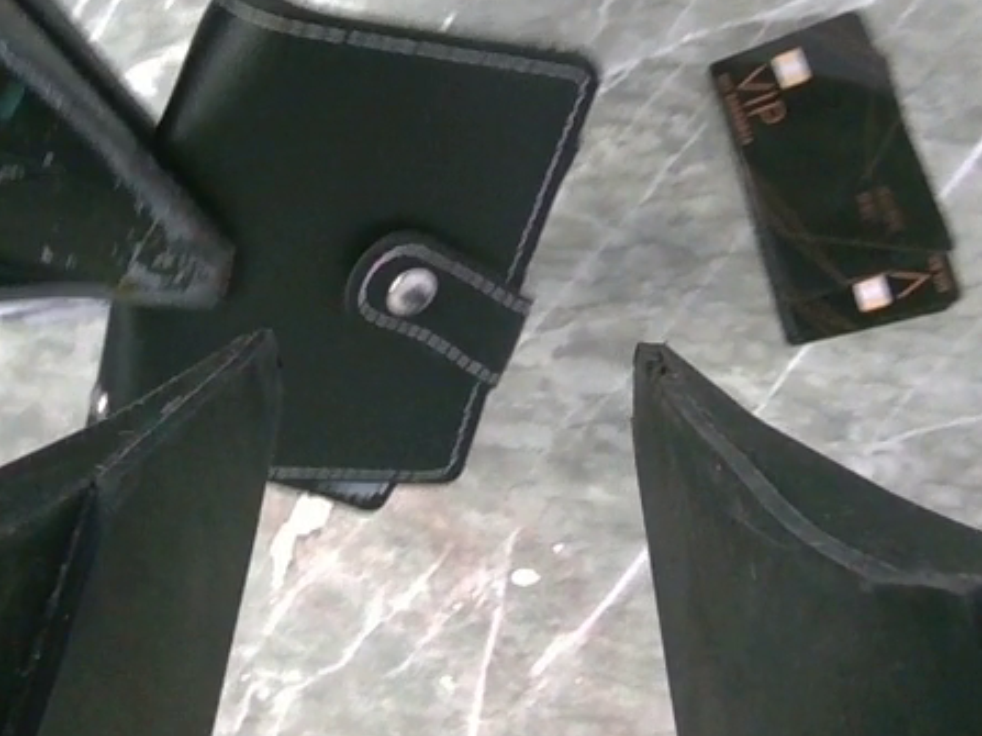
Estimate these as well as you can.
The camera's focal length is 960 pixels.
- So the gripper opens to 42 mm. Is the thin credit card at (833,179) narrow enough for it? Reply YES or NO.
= NO.
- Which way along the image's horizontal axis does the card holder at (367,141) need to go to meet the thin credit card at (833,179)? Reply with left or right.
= right
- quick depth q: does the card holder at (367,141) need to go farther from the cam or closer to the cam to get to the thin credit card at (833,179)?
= farther
